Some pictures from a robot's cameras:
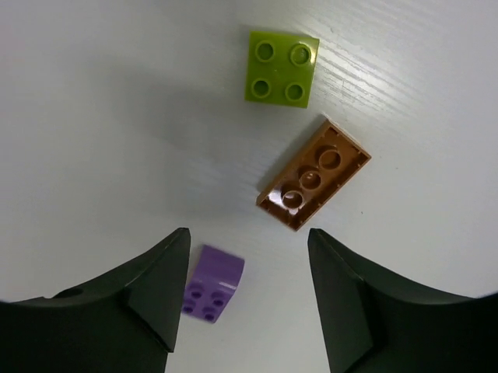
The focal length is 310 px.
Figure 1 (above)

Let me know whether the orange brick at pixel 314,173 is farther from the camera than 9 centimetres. Yes
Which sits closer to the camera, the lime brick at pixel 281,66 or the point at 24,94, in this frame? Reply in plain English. The lime brick at pixel 281,66.
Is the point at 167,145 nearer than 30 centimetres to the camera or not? Yes
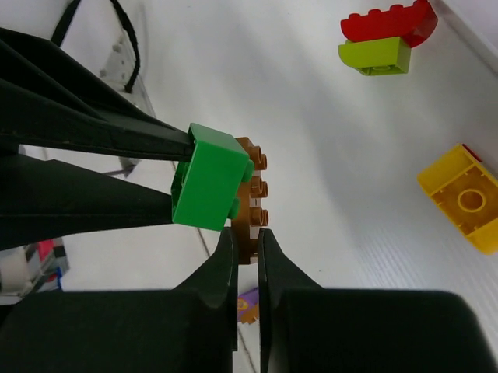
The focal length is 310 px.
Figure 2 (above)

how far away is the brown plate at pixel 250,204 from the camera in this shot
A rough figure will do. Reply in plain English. Estimated at 14 centimetres.
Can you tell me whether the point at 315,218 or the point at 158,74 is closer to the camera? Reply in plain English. It's the point at 315,218.
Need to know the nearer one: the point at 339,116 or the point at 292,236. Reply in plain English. Going with the point at 339,116.
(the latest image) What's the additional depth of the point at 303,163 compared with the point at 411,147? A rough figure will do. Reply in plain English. Depth difference is 7 centimetres.
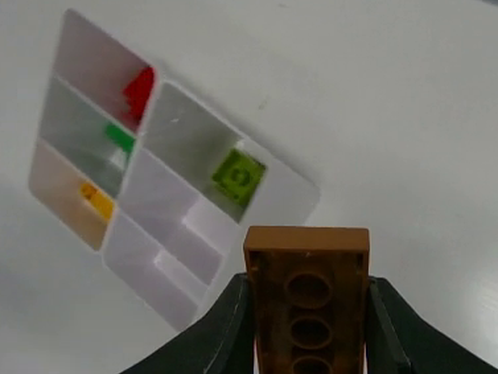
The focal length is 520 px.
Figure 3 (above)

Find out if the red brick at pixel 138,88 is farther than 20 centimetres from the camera Yes
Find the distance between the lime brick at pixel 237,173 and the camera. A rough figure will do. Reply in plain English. The depth is 42 centimetres.
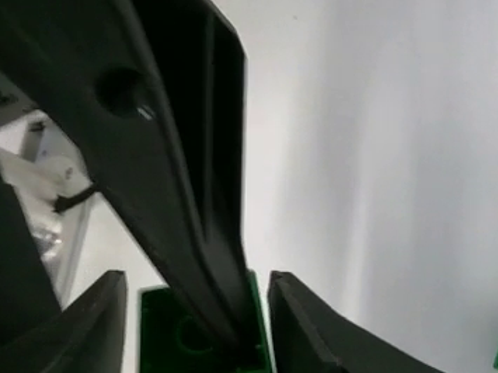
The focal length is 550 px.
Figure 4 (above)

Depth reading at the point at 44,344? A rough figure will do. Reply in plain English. 9 centimetres, roughly.
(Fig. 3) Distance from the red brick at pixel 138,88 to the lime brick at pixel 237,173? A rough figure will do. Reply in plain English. roughly 11 centimetres
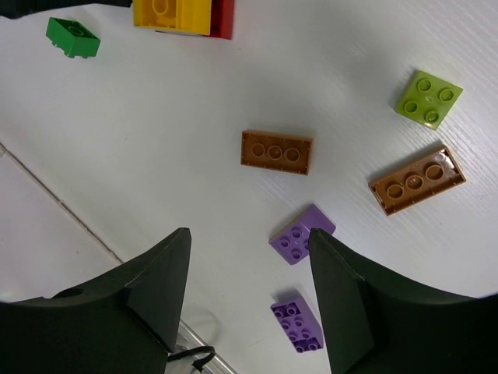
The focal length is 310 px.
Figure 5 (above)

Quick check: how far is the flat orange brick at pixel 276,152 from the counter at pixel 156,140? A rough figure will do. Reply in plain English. My estimate is 13 centimetres.
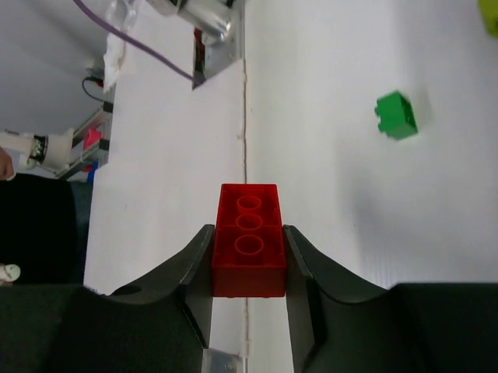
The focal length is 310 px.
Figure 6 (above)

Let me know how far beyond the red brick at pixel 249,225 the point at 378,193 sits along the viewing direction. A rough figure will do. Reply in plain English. Just about 14 centimetres.
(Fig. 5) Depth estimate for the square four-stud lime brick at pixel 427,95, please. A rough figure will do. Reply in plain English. The camera is 21 centimetres from the square four-stud lime brick at pixel 427,95.
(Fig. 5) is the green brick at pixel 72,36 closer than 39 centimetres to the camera Yes
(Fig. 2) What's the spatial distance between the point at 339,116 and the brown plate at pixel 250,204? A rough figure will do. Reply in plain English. It's about 18 centimetres.
